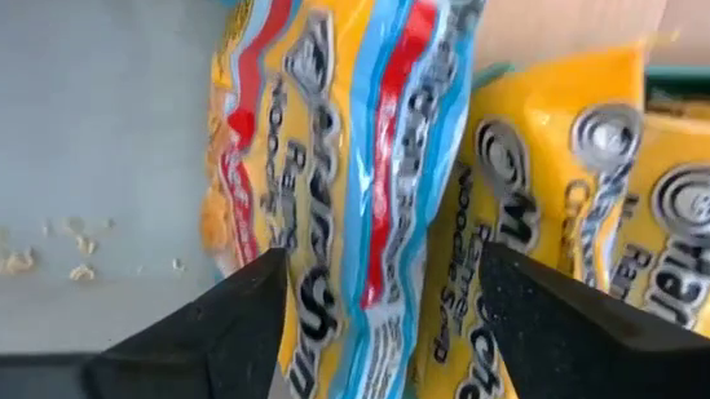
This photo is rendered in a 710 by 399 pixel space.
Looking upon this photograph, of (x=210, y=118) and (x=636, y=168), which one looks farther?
(x=210, y=118)

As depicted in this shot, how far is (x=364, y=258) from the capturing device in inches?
3.54

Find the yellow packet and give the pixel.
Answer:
(352,163)

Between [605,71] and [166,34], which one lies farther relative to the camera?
[166,34]

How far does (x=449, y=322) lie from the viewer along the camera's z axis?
137mm

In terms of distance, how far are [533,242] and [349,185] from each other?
2.02 inches

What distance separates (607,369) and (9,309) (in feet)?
0.701

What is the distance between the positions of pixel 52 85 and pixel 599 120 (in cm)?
17.7

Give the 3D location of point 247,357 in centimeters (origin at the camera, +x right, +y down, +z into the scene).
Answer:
(-2.0, 2.9, 7.6)

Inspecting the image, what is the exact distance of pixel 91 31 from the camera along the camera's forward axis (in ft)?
0.488

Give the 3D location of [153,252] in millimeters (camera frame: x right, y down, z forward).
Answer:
(-88, 23, 180)

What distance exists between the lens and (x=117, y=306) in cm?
18.3

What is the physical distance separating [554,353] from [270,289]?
5.5 cm

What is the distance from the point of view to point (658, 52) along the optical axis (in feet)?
0.707

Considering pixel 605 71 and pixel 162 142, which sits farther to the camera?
pixel 162 142

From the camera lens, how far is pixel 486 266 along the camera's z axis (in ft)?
0.325

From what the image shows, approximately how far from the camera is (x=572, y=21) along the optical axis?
0.198 metres

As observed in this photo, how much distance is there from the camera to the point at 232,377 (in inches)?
2.68
